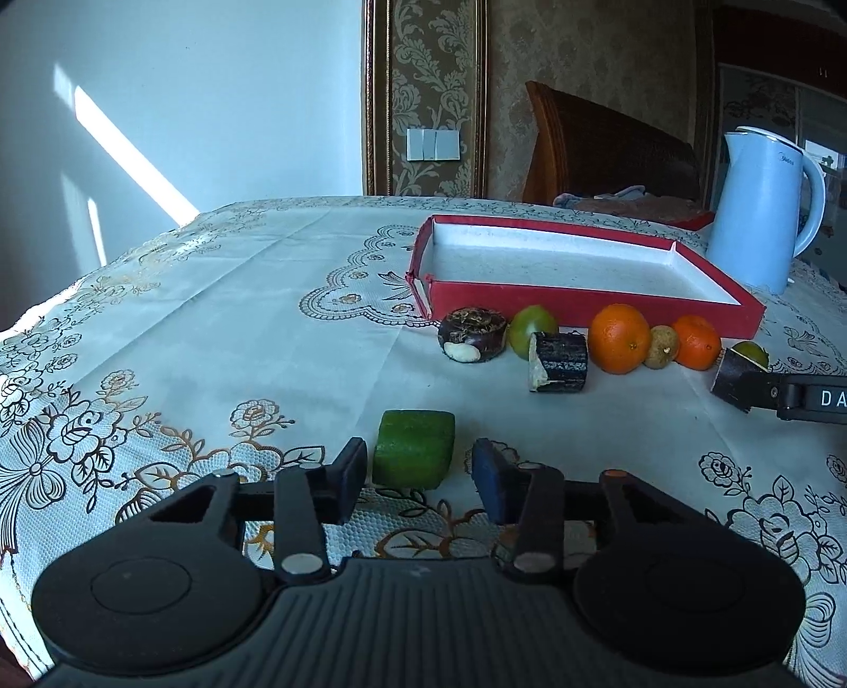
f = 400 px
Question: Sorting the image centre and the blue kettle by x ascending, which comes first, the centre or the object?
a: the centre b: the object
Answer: a: the centre

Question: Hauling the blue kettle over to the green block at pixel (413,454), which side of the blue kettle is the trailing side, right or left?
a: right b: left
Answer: a: right

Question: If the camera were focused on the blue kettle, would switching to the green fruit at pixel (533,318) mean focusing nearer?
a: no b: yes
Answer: b: yes

